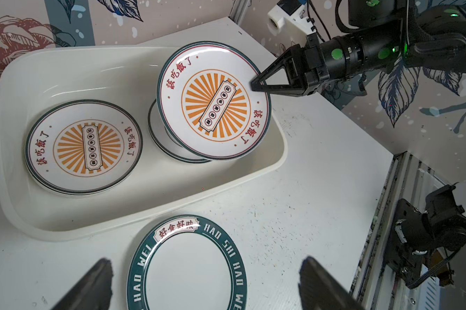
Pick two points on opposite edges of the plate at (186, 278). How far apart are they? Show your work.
True size ≈ 18.0 cm
Edges: (127, 281), (247, 281)
Size in pixels = 247 - 127 = 120 px
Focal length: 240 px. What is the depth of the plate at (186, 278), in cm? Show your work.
Distance = focal length × true size / size in pixels = 240 × 18.0 / 120 = 36.0 cm
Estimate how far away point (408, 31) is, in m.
0.299
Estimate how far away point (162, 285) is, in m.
0.346
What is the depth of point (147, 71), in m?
0.540
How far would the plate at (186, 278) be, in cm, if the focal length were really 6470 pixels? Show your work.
Distance = focal length × true size / size in pixels = 6470 × 18.0 / 120 = 970.5 cm
